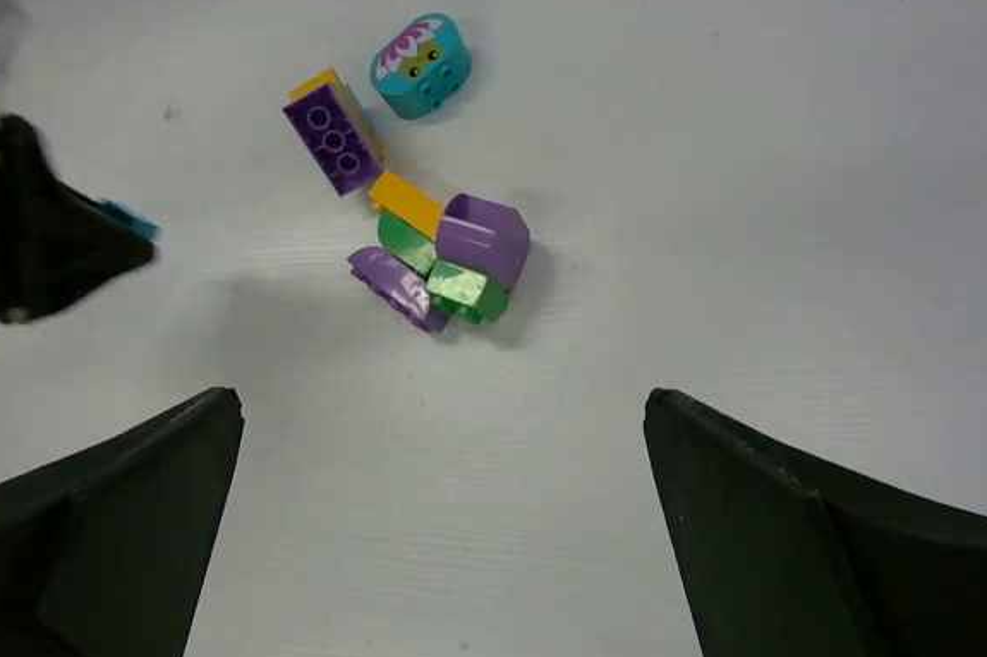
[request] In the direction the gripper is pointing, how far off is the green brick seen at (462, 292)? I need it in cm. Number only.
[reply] 15.2
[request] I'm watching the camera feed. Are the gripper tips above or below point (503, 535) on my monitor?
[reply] Above.
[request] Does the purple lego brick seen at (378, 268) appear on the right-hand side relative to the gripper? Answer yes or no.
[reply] No.
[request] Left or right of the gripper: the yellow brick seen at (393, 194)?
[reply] left
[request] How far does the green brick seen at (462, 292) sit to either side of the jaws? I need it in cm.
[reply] right: 1.1
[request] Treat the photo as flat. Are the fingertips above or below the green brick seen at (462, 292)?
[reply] Below.
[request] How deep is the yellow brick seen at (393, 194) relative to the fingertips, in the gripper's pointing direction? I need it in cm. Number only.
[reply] 22.5
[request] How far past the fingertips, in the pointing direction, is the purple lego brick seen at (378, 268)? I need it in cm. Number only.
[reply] 18.7
